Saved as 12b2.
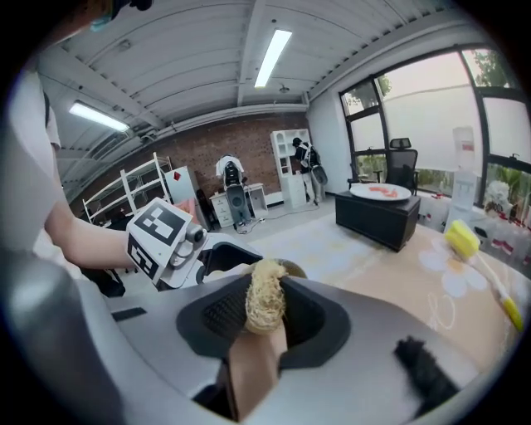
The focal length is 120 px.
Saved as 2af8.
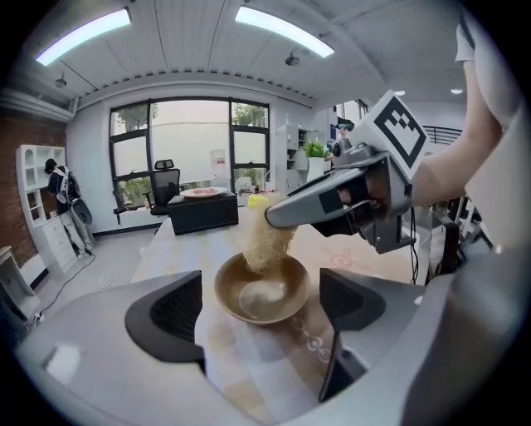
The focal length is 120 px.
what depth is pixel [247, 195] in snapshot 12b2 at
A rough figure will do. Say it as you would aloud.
Two hundred ninety-seven centimetres
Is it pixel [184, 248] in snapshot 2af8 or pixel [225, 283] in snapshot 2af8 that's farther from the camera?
Pixel [184, 248] in snapshot 2af8
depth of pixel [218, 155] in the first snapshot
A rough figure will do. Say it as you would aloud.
Two hundred eighty-nine centimetres
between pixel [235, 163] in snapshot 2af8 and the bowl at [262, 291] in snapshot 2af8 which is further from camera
Pixel [235, 163] in snapshot 2af8
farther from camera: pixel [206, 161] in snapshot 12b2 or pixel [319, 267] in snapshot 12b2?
Pixel [206, 161] in snapshot 12b2
